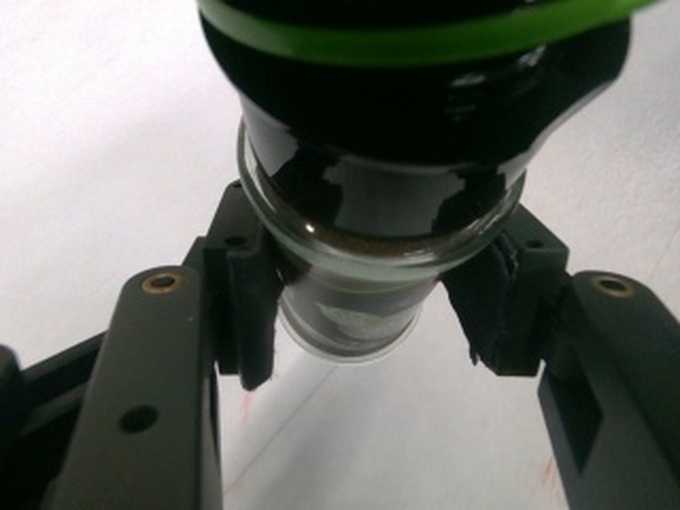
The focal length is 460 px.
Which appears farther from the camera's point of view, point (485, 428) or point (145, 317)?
point (485, 428)

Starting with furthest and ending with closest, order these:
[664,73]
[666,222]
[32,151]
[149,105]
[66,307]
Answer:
1. [664,73]
2. [666,222]
3. [149,105]
4. [32,151]
5. [66,307]

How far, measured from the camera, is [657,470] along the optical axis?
49mm

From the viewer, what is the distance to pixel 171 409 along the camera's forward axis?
5.3 cm

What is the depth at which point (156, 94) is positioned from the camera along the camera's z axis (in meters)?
0.234

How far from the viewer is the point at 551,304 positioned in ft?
0.274

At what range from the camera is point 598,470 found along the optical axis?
6.2 cm

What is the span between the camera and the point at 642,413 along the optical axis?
0.054 metres

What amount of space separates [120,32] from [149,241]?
5.07 inches

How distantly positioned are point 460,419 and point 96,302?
0.517 feet

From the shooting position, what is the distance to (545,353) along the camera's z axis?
85 mm

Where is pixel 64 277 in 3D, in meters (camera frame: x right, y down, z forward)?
(-0.115, 0.009, 0.189)

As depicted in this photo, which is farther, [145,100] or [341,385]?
[145,100]

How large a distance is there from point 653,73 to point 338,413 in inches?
11.88

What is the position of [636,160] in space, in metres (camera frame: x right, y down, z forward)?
(0.172, -0.055, 0.270)

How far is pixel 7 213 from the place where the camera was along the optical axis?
0.196 meters

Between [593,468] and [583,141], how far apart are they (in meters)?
0.251
